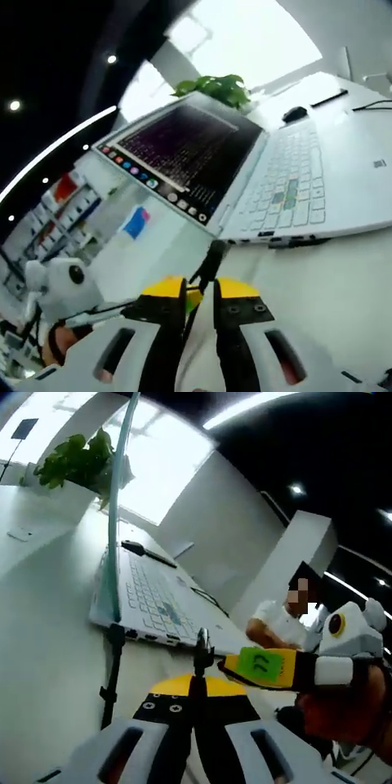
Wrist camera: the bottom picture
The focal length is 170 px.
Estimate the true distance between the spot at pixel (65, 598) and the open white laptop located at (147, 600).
~121 mm.
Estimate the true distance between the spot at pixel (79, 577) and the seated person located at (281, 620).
~1189 mm.
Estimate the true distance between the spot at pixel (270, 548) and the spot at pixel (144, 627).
~3678 mm.
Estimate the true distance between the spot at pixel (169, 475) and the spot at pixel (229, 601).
~2618 mm.
